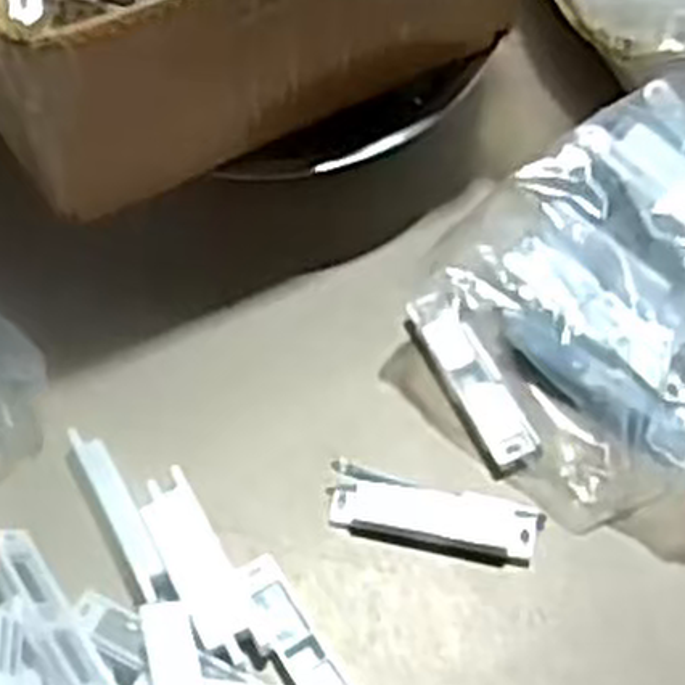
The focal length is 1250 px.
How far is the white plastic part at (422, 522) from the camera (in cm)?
58.2
